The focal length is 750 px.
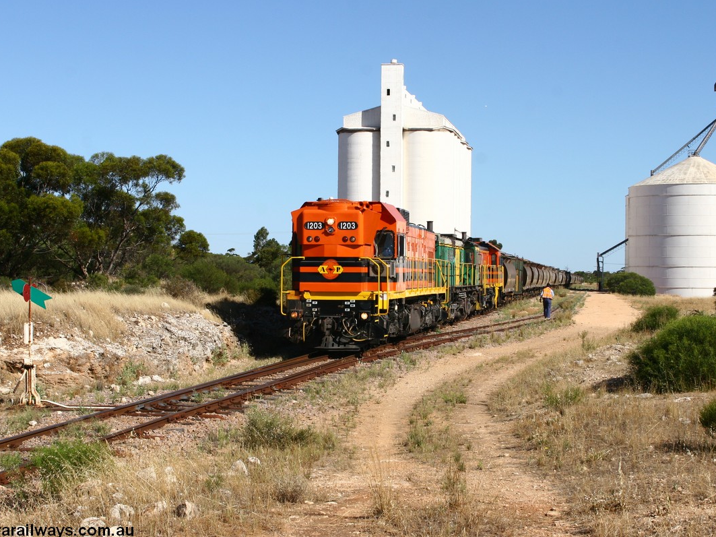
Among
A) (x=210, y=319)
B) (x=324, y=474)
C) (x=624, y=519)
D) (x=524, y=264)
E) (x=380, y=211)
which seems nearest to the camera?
(x=624, y=519)

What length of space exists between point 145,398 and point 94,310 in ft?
18.0

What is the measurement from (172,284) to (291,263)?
391 inches

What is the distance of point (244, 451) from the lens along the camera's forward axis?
32.3 ft

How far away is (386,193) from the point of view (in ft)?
218

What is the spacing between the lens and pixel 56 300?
753 inches

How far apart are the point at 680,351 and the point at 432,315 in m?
13.7

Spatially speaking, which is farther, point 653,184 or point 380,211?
point 653,184

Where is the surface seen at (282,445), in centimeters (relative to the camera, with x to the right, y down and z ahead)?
(-103, 241, 1030)

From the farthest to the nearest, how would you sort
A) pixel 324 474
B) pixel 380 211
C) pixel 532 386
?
pixel 380 211 > pixel 532 386 > pixel 324 474

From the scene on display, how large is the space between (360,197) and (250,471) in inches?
2337

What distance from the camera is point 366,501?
766 centimetres

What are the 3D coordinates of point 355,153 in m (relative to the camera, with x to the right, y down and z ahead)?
(-0.24, -10.24, 67.20)

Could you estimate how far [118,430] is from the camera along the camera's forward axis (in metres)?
11.6

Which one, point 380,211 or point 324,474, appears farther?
point 380,211

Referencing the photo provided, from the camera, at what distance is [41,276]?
103 ft

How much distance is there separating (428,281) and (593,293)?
152 ft

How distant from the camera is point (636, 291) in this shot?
2764 inches

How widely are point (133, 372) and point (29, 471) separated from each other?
28.9 ft

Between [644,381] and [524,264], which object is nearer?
[644,381]

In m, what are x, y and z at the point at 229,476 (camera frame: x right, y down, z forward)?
(-1.43, 2.31, 8.40)

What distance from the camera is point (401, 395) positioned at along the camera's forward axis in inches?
618

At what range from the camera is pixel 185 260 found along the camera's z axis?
132 feet
